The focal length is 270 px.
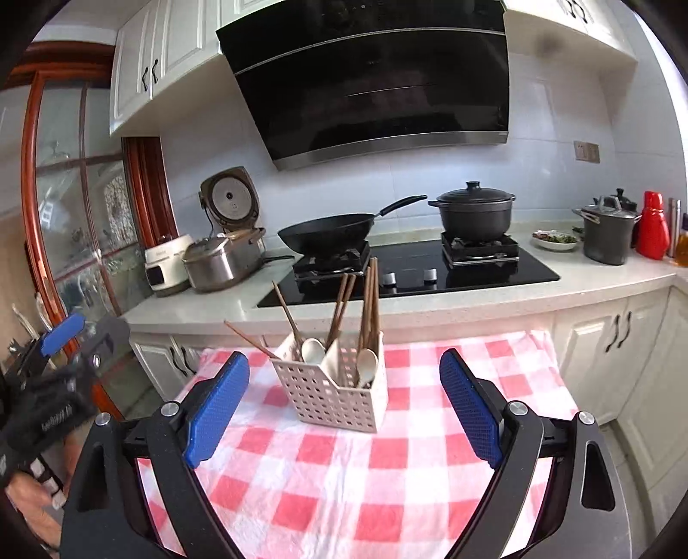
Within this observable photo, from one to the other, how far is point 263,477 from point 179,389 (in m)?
0.803

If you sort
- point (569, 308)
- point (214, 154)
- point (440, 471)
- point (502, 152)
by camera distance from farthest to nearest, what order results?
1. point (214, 154)
2. point (502, 152)
3. point (569, 308)
4. point (440, 471)

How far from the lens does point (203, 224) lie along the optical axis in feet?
3.967

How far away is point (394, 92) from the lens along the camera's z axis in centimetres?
68.2

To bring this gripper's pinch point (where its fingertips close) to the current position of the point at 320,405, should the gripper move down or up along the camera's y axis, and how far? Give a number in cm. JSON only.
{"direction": "down", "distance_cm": 14.7}

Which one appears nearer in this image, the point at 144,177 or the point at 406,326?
the point at 406,326

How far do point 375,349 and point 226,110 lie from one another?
1223 mm

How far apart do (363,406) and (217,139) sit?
125.6 centimetres

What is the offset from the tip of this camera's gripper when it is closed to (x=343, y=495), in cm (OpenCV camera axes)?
(-0.4, 24.6, 14.4)

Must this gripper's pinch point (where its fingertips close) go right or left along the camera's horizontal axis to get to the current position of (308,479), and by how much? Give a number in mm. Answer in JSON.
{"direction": "left", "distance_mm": 55}

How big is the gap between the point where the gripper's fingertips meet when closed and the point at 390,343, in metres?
0.474

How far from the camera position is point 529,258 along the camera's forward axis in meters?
0.639

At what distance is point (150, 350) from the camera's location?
0.816m

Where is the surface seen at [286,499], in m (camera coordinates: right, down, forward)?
(-0.082, 0.298, 0.272)

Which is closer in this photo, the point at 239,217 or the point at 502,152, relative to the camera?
the point at 502,152

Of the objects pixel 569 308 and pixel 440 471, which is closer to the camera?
pixel 440 471

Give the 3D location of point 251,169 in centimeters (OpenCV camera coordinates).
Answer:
(-41.8, -51.1, 105.6)

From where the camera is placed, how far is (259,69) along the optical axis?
61.7cm

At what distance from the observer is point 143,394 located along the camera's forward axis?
1480 millimetres

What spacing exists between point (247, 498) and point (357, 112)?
102.3 centimetres

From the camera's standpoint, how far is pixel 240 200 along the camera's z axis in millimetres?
1020

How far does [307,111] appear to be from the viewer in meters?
0.756

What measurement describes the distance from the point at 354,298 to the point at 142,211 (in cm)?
127.0

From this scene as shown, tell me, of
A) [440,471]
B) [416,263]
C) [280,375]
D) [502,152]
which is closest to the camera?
[440,471]

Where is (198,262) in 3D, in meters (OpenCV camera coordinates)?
(-0.508, -0.075, 0.820)

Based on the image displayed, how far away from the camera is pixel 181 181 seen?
1137 mm

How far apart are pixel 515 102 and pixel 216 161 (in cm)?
137.4
